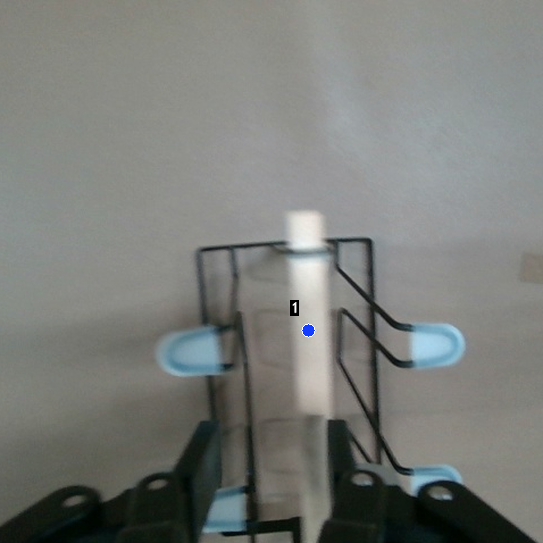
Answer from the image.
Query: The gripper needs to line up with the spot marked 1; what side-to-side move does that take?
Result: Right 13 millimeters
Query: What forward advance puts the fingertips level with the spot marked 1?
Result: 15 millimeters
